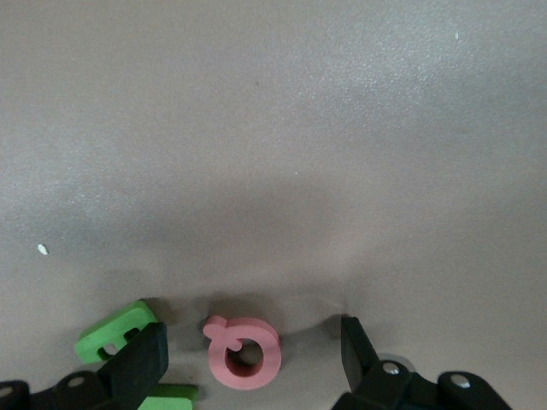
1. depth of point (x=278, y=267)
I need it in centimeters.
Somewhere near 14.7 centimeters.
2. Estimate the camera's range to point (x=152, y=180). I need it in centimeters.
Estimated at 14.0 centimeters.
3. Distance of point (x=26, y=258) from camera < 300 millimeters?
yes
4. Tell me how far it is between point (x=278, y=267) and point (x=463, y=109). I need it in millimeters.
Close to 102 millimeters.
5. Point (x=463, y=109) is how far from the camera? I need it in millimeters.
135 millimeters from the camera.
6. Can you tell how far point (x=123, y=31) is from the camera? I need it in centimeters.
Somewhere near 13.1 centimeters.
